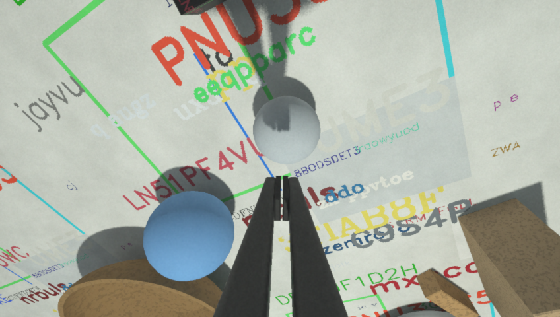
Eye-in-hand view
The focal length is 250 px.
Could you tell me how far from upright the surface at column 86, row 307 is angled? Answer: about 29°
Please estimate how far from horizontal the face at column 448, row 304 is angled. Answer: about 0°
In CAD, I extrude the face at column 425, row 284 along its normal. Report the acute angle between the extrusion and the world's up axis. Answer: about 90°
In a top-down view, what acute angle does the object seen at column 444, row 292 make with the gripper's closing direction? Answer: about 38°
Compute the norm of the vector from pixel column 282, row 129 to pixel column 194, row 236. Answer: about 9.4 centimetres
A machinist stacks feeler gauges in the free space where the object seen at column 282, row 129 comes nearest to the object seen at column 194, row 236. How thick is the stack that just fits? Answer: about 5.8 centimetres
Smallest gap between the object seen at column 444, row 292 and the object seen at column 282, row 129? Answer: about 19.5 centimetres
